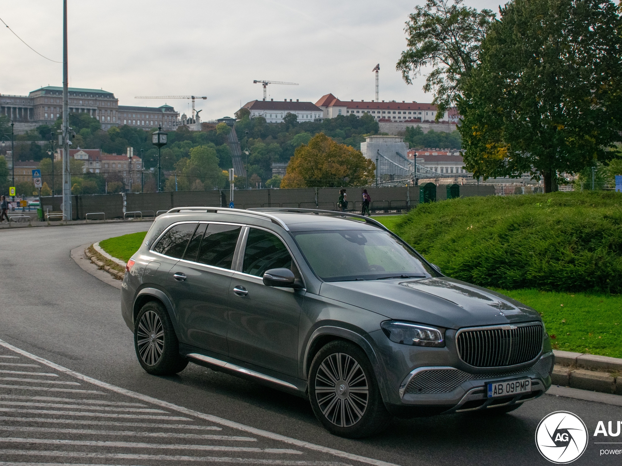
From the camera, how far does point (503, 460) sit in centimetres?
476

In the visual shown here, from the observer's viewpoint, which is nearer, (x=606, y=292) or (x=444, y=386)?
(x=444, y=386)

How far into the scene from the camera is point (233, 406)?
6.02m

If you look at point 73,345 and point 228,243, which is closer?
point 228,243

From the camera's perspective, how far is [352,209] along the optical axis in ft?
185

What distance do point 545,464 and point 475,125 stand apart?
118 ft

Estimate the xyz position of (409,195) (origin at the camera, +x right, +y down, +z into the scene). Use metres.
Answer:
(8.62, -3.26, 60.65)

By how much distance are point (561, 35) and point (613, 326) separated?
30449 millimetres

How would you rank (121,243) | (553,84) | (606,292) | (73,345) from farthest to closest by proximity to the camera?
(553,84) > (121,243) > (606,292) > (73,345)

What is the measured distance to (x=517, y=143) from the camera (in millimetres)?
36529

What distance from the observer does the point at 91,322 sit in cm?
1030

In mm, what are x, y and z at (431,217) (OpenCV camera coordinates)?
(2814, -372, 16140)

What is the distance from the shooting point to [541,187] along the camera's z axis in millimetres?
70414

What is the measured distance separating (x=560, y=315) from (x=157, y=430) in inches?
227

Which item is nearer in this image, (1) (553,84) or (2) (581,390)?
(2) (581,390)

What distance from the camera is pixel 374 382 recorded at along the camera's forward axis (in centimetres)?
497

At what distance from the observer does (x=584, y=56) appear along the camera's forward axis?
115ft

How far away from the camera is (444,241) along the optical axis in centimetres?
1324

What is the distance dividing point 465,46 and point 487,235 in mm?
37757

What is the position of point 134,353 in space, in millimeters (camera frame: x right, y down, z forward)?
(-2097, 1434, 8299)

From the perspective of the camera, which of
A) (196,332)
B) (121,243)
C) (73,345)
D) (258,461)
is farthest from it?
(121,243)

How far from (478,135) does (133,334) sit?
36300mm

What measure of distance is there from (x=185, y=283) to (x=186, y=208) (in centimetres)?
108
